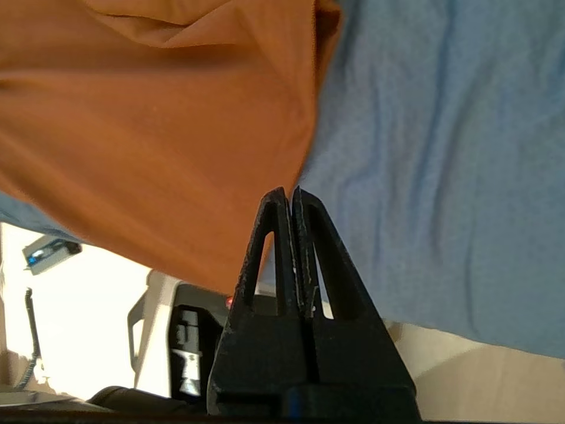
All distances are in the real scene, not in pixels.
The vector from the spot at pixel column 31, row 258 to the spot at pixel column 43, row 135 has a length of 49.5 in.
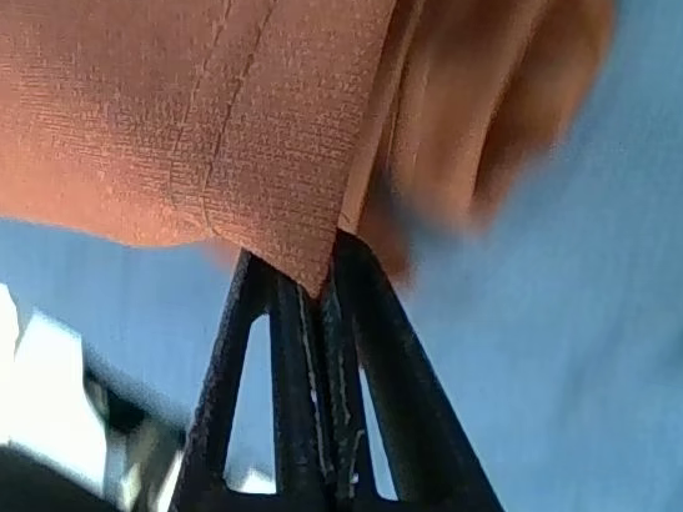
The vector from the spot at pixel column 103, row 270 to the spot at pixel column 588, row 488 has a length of 6.7 in.
